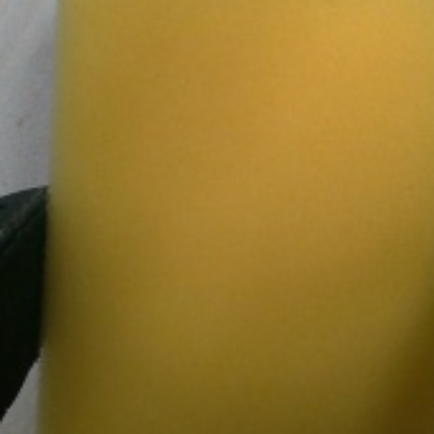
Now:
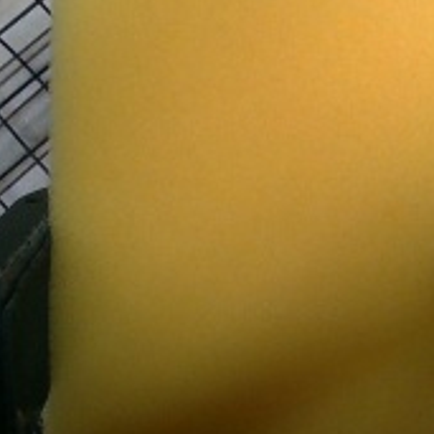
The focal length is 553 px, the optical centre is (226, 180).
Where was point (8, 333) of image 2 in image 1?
on the gripper
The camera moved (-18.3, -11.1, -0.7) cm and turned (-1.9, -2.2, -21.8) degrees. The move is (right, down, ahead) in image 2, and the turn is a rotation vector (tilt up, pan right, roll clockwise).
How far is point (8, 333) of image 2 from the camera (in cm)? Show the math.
In image 1: it moves with the camera, so can't triangulate
Estimated depth: about 6.6 cm
